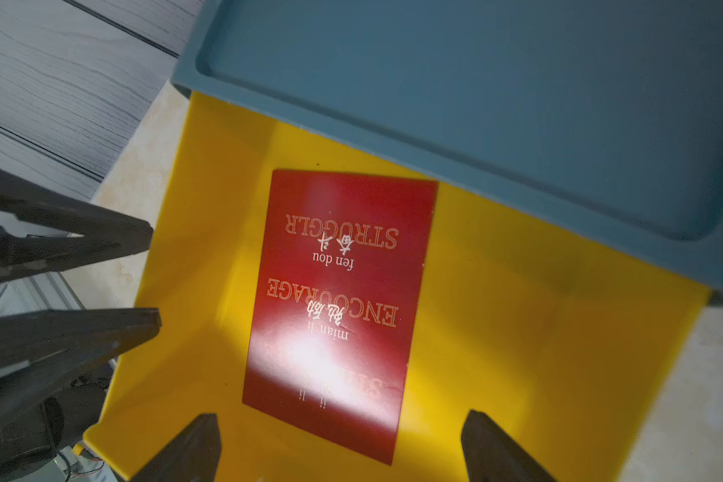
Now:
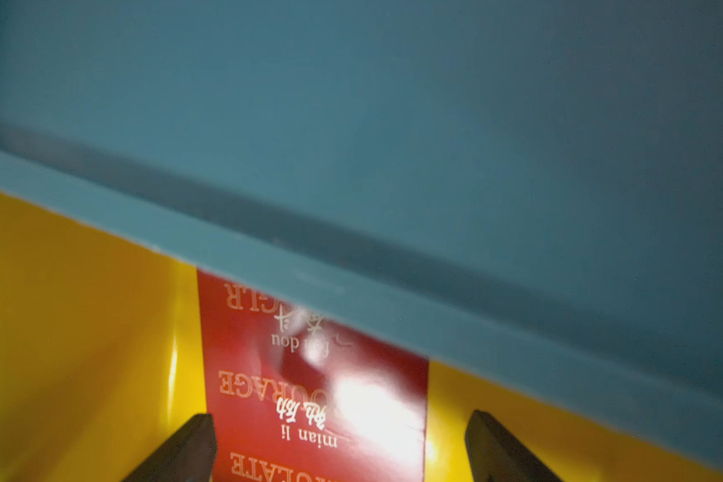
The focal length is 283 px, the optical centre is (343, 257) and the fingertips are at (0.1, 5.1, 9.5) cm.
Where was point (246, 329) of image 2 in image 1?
[295, 248]
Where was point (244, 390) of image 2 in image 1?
[285, 294]
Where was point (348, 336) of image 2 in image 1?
[369, 255]
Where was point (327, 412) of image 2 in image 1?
[344, 312]
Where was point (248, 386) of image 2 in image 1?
[288, 291]
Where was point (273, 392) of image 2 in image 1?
[306, 296]
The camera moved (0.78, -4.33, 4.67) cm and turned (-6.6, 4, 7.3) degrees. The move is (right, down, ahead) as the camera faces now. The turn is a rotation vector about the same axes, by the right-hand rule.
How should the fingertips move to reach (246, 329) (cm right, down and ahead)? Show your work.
Same point in image 1: (295, 248)
Lens distortion: small
With the camera's turn undone = (295, 248) rotated by (6.6, -4, -7.3) degrees = (271, 222)
Disparity in y = 222 - 329 = -107 px
Pixels from centre = 222 - 257 = -35 px
Depth = (focal length * move down - pixels from centre * move ahead) / disparity = (283 * (-4.33) - (-35) * 4.67) / (-107) = (-1225.39 - (-163.45)) / (-107) = -1061.94 / (-107) = 9.9 cm
Right of the camera = (x - centre x) * depth / focal length = (246 - 343) * 9.9 / 283 = -3.4 cm
Down from the camera = (y - centre y) * depth / focal length = (329 - 257) * 9.9 / 283 = 2.5 cm
Offset = (right, down, depth) - fingertips = (-3.4, 2.5, 9.9) - (0.1, 5.1, 9.5) = (-3.5, -2.6, 0.4) cm
Would the fingertips close on that exact spot? no
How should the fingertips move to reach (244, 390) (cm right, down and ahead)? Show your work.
Same point in image 1: (285, 294)
Lens distortion: small
With the camera's turn undone = (285, 294) rotated by (6.6, -4, -7.3) degrees = (268, 270)
Disparity in y = 270 - 390 = -120 px
Pixels from centre = 270 - 257 = 13 px
Depth = (focal length * move down - pixels from centre * move ahead) / disparity = (283 * (-4.33) - 13 * 4.67) / (-120) = (-1225.39 - 60.71) / (-120) = -1286.1 / (-120) = 10.7 cm
Right of the camera ~ -3.7 cm
Down from the camera ~ 4.7 cm
Offset = (right, down, depth) - fingertips = (-3.7, 4.7, 10.7) - (0.1, 5.1, 9.5) = (-3.8, -0.4, 1.2) cm
Would the fingertips close on that exact spot? maybe
